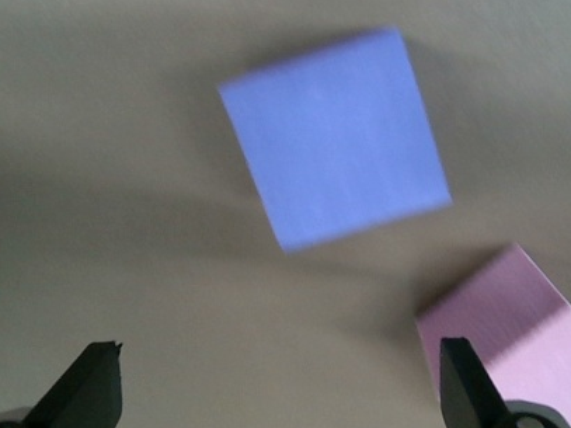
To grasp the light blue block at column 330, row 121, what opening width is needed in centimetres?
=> Something like 5.9 centimetres.
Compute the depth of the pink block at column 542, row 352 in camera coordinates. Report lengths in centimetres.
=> Roughly 19.2 centimetres from the viewpoint.
